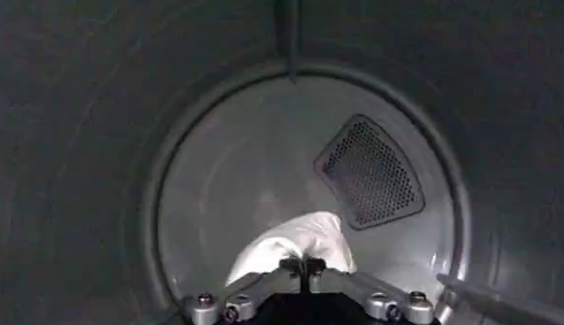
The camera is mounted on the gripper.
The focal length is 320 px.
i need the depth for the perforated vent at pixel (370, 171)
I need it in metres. 0.681
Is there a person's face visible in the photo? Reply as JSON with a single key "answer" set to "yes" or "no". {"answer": "no"}
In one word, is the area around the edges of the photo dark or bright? Dark
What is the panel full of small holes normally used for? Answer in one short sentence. It lets air pass through.
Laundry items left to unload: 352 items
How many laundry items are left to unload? 352 items
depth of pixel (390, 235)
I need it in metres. 0.654
